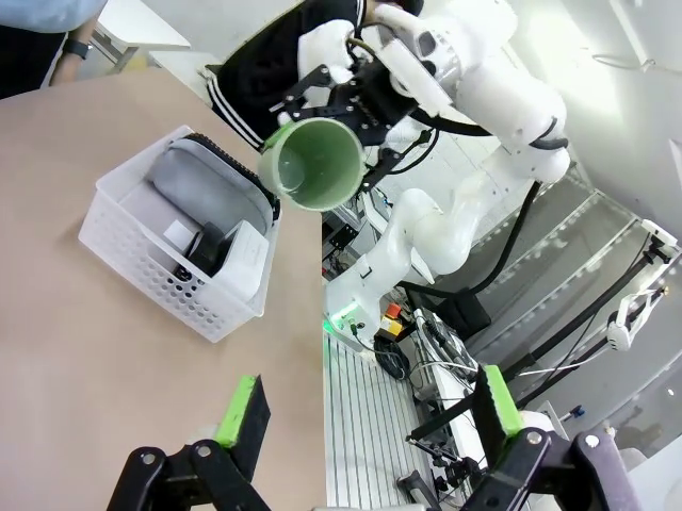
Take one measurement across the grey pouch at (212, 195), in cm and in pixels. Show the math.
Actual size ≈ 10.8 cm
Endpoints: (194, 220), (238, 162)
Size in pixels = √((238 − 194)² + (220 − 162)²) = 73 px
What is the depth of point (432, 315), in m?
1.461
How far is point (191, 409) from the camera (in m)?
0.366
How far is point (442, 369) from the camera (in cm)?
116.5
